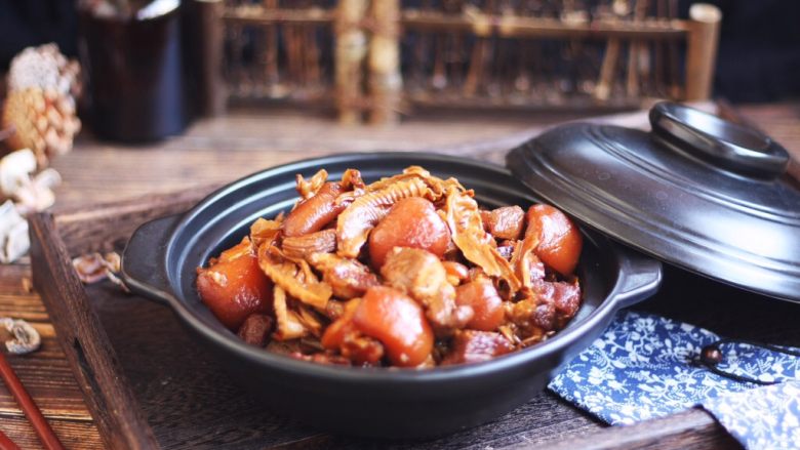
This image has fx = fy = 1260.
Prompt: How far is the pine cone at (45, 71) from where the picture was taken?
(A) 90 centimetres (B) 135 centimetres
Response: A

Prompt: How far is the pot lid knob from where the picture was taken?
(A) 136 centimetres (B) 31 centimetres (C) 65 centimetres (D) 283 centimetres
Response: C

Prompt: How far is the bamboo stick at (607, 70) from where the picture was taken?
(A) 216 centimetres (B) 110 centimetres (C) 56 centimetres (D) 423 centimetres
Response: B

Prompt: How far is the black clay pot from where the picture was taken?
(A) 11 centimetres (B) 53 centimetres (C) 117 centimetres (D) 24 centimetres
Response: B

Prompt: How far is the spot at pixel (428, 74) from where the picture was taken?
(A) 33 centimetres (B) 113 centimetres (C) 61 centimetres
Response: B

